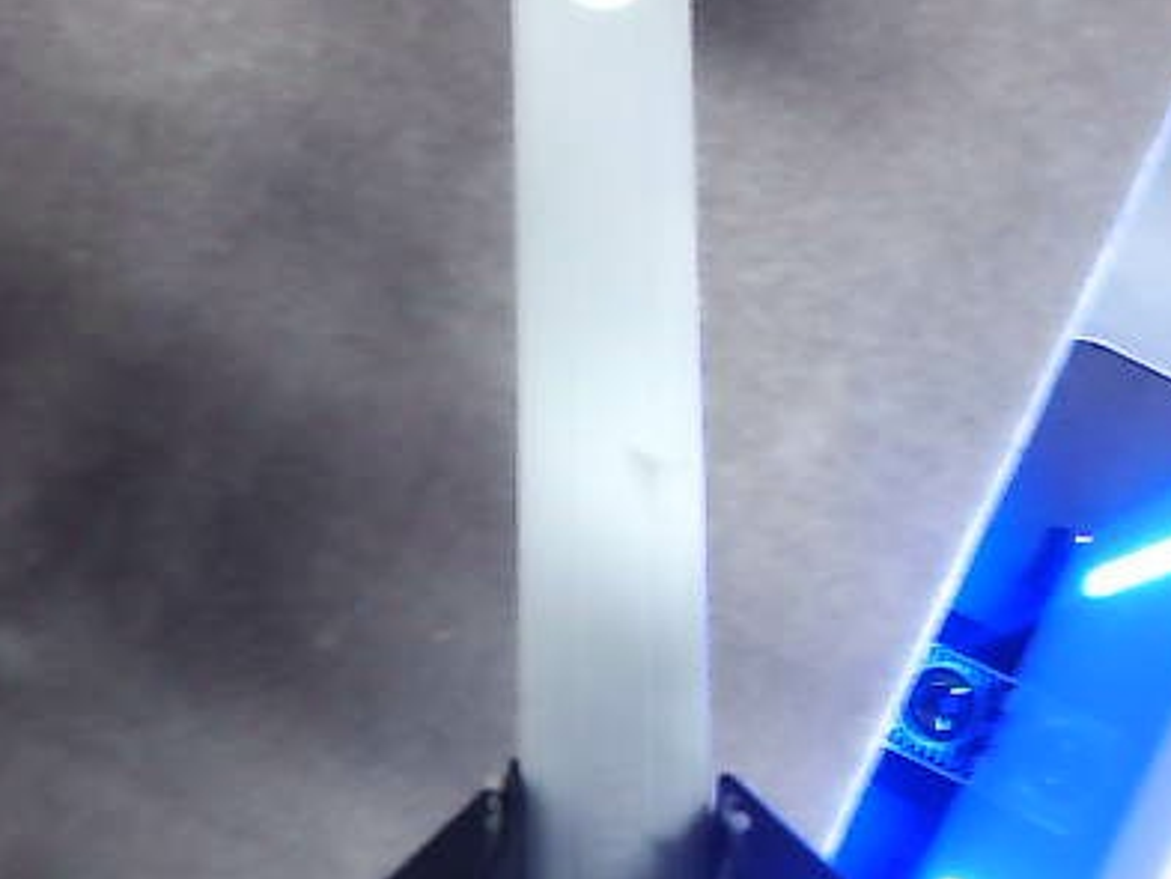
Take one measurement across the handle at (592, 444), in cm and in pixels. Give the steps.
True size: about 1.6 cm
Edges: (519, 445), (701, 444)
Size in the image = sqrt((701 - 519)^2 + (445 - 444)^2) = 182 px
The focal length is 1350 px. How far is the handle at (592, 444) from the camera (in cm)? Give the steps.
Depth = focal length * true size / size in the image = 1350 * 1.6 / 182 = 11.9 cm
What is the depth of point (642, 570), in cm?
11.7
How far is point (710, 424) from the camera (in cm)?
22.6
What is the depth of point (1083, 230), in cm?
23.1
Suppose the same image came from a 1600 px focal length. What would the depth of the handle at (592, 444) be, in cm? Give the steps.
Depth = focal length * true size / size in the image = 1600 * 1.6 / 182 = 14.1 cm
